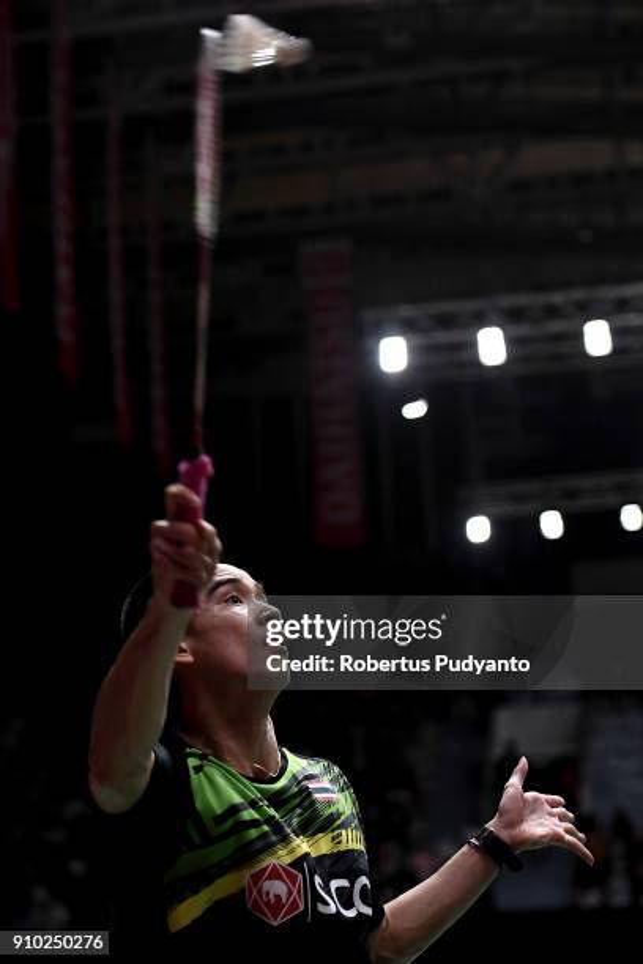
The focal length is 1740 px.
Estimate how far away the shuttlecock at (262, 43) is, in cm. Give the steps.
Opposite edges: (205, 57), (309, 41)
Actual size ≈ 15.4 cm
Apparent size = √((309 - 205)² + (57 - 41)²) = 105 px
Depth = focal length × actual size / apparent size = 1740 × 15.4 / 105 = 255.2 cm
